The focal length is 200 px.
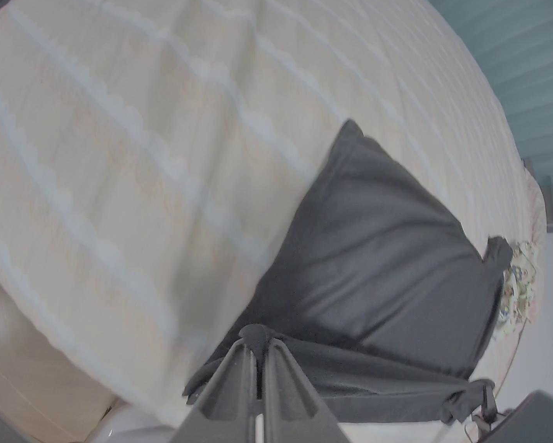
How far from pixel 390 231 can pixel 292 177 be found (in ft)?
0.364

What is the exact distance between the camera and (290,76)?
0.544 ft

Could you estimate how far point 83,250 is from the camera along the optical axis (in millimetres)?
101

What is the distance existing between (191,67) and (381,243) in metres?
0.226

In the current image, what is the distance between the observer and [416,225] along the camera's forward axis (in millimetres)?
200

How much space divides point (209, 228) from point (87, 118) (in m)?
0.131

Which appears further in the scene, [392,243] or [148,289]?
[392,243]

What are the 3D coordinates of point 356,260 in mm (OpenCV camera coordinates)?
(70, 33, 168)

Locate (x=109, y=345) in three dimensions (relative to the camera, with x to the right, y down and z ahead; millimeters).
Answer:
(-121, 89, 101)

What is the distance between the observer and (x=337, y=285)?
0.160m

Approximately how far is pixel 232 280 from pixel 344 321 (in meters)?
0.106

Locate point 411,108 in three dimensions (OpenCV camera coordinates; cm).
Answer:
(18.4, -15.4, 22.9)

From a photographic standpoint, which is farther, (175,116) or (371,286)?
(371,286)

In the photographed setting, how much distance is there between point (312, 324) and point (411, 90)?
0.335 metres

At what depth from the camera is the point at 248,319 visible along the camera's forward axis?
0.445ft

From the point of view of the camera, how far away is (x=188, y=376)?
11.8 cm

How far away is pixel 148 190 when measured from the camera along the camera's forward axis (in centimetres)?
12.0

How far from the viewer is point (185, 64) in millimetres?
133

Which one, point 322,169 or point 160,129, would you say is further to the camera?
point 322,169

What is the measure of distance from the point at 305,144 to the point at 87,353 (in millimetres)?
243

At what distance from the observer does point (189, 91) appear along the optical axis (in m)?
0.133
